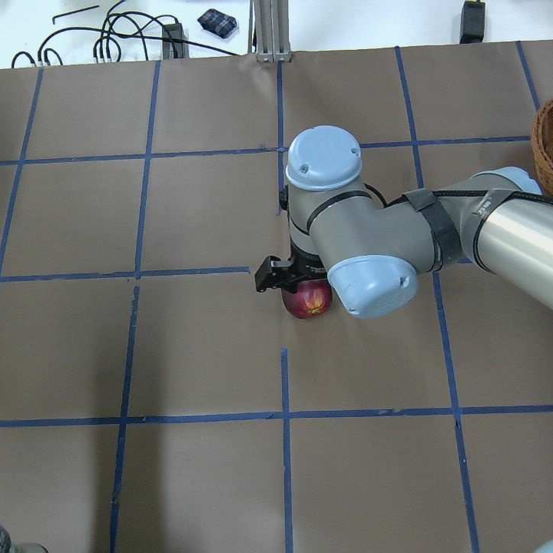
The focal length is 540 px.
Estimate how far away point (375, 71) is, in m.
1.043
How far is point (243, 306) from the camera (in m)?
0.863
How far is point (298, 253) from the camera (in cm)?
67.3
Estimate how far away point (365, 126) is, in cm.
99.2
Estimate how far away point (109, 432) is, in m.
0.792
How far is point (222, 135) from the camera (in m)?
1.000
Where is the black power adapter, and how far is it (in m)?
(472, 14), 1.172 m
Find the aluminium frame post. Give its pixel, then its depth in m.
(269, 31), 0.999 m
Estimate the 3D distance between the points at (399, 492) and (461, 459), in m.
0.098
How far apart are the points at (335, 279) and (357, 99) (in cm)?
61.5
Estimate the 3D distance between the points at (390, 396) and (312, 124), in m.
0.516
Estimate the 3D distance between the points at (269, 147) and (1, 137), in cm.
52.2
